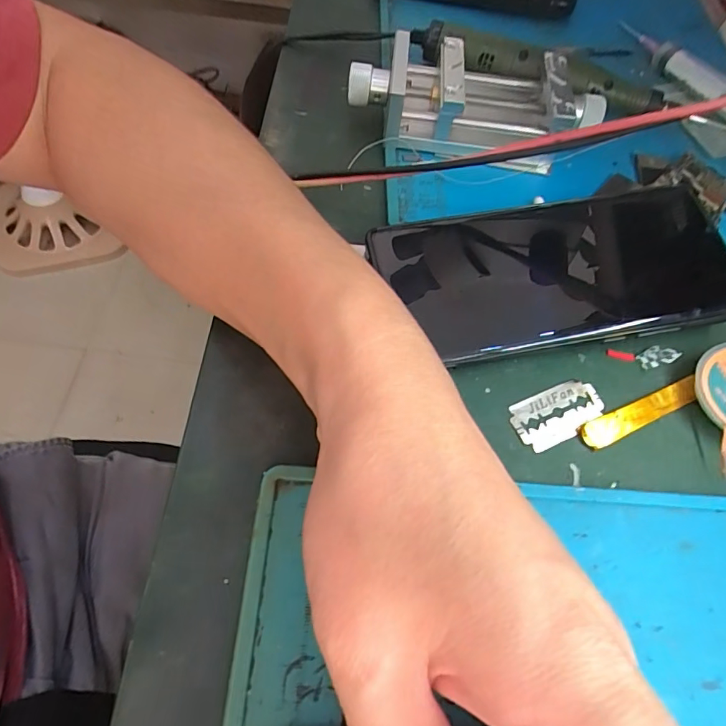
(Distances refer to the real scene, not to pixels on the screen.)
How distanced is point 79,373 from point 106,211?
953 millimetres

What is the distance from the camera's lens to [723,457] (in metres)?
0.194

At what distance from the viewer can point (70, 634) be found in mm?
328

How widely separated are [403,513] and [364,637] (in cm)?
2.7

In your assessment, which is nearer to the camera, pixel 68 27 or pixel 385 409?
pixel 385 409

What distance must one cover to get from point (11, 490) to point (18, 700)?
0.432 ft

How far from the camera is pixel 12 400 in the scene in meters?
0.981

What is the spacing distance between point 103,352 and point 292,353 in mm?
1061

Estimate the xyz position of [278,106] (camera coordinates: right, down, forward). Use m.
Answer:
(-0.050, -0.151, 0.281)

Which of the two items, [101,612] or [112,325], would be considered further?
[112,325]

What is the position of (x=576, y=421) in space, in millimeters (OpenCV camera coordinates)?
(91, 25, 205)

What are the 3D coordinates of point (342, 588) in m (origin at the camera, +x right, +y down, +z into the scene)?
(-0.004, 0.050, 0.106)

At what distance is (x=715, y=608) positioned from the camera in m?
0.171

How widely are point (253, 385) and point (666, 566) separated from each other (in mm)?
173

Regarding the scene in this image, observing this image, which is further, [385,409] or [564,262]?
[564,262]

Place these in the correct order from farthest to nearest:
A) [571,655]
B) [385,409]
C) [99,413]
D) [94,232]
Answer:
[94,232] → [99,413] → [385,409] → [571,655]

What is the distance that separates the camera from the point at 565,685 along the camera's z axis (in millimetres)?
83

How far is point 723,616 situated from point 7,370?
47.45 inches

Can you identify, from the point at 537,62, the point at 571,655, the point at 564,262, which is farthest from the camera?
the point at 564,262

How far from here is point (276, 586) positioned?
163 millimetres

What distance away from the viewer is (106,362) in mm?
1047

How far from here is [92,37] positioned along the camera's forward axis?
213mm

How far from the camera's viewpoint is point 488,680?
0.292ft
